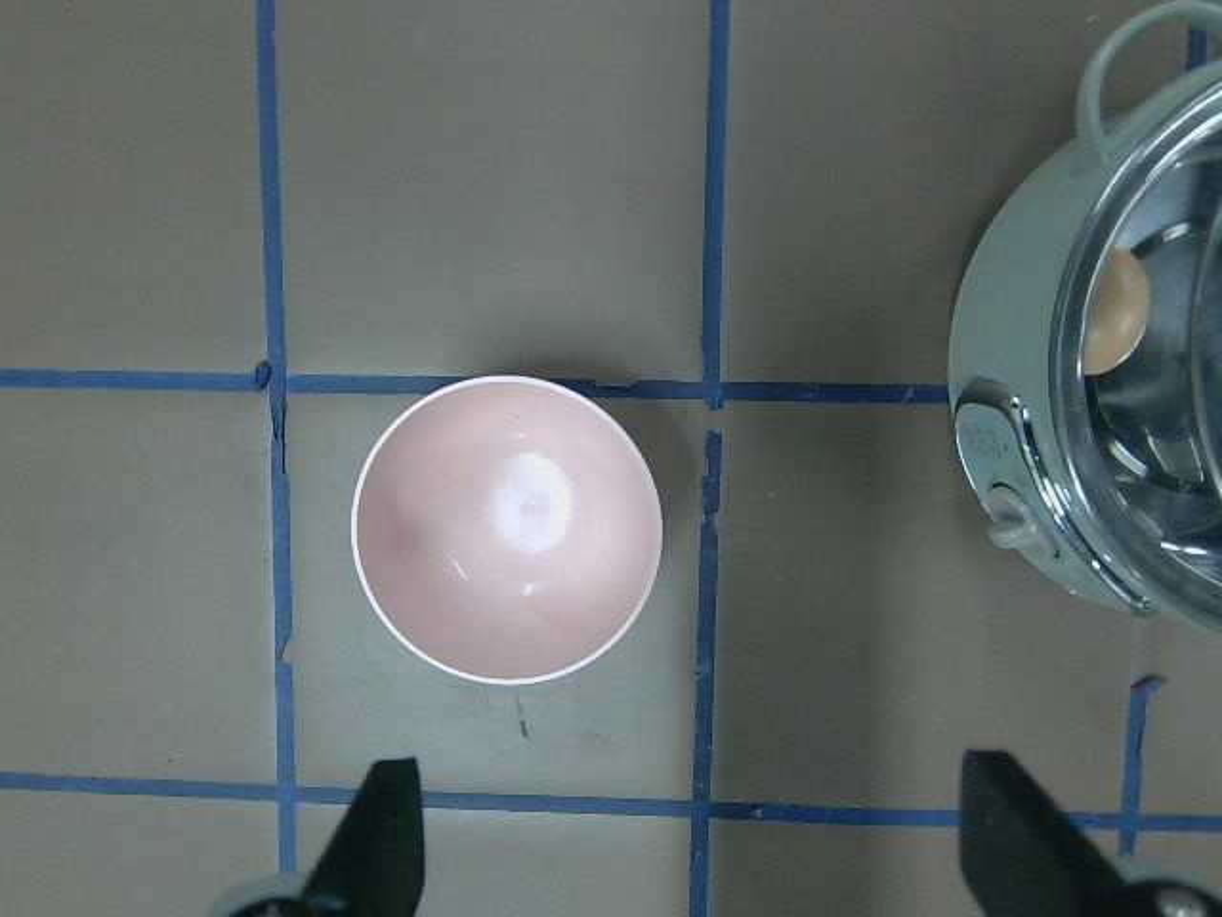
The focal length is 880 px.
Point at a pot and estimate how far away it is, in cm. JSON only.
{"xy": [1089, 457], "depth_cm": 35.2}
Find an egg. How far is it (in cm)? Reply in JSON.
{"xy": [1117, 316], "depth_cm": 39.0}
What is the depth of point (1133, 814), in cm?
49.3
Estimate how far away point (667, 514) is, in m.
0.486
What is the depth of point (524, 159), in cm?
46.9
